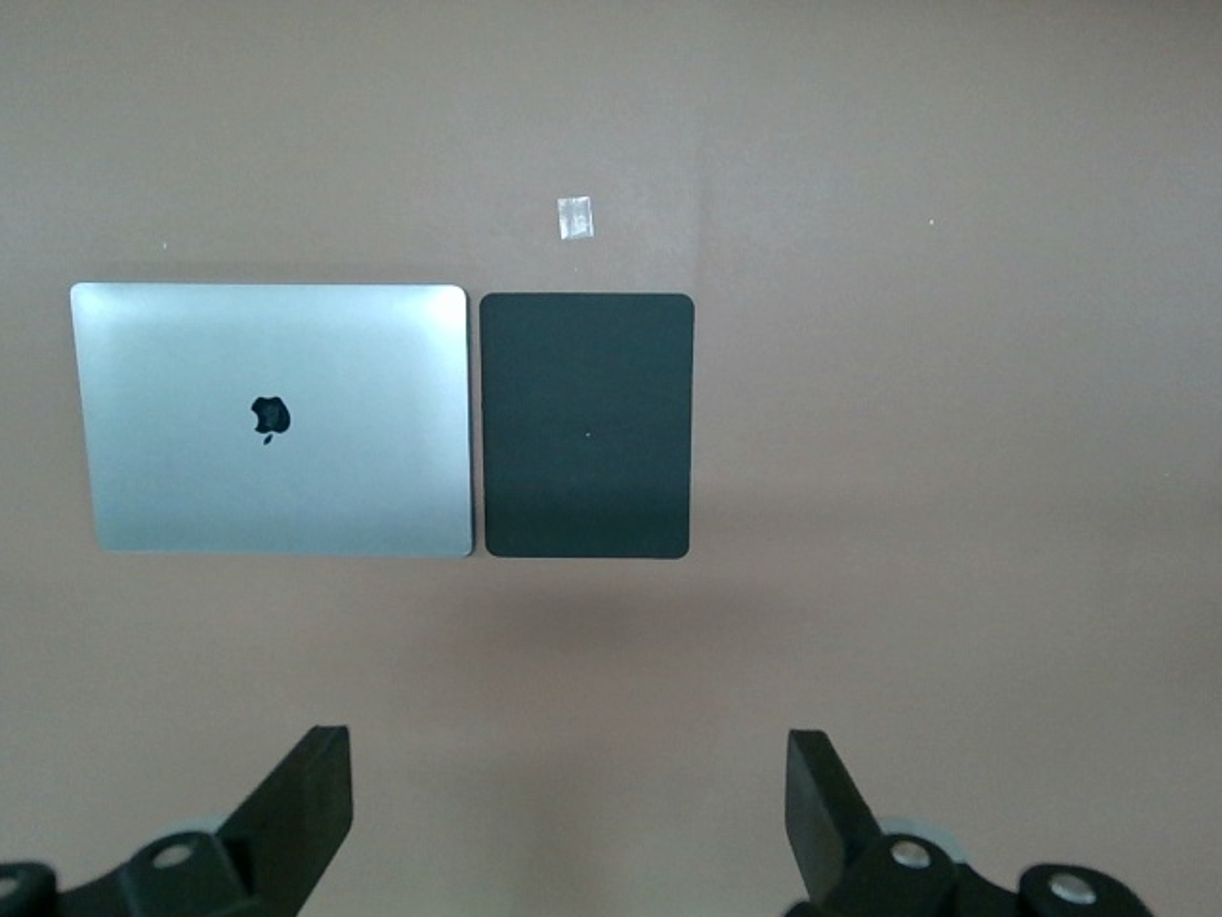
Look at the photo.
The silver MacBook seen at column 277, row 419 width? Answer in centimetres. 20.9 centimetres
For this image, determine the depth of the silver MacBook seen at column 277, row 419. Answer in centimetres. 57.4 centimetres
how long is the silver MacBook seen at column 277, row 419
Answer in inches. 12.0 inches
